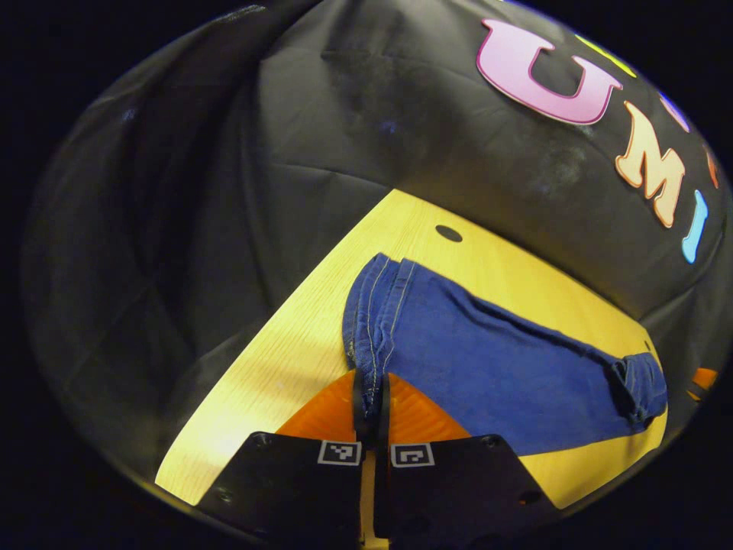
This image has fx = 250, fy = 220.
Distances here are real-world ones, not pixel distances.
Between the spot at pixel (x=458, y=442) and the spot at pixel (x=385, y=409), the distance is 4 cm.
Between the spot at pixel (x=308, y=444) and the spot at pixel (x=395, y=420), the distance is 4 cm.
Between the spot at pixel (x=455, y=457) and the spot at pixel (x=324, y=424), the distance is 5 cm.
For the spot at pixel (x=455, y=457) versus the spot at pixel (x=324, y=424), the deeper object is the spot at pixel (x=324, y=424).
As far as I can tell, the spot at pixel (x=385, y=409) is 9 cm from the camera.
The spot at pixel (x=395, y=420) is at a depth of 9 cm.
